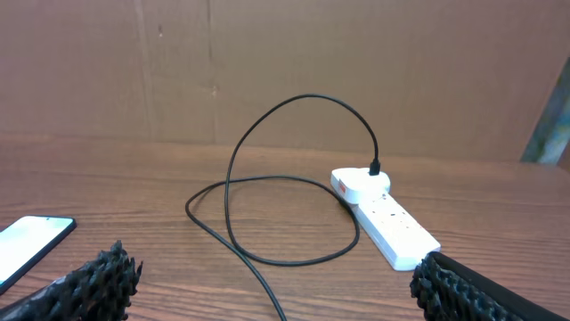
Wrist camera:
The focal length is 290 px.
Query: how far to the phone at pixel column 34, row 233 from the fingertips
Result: approx. 40.3 centimetres
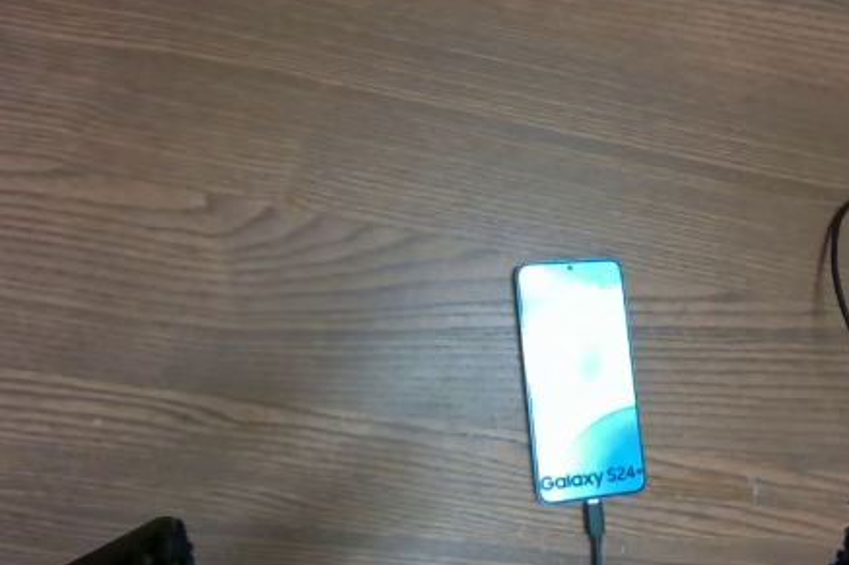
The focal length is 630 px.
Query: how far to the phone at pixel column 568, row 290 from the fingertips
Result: approx. 33.5 centimetres
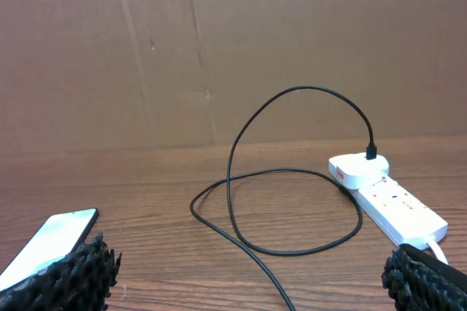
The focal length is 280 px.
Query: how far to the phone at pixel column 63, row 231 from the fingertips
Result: approx. 41.6 centimetres
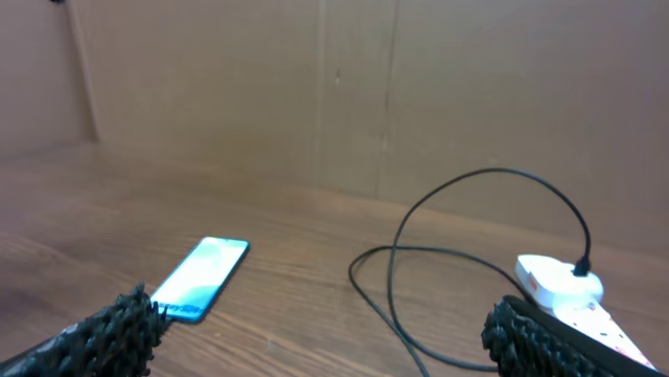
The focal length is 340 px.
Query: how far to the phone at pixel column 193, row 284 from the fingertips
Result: approx. 38.2 centimetres
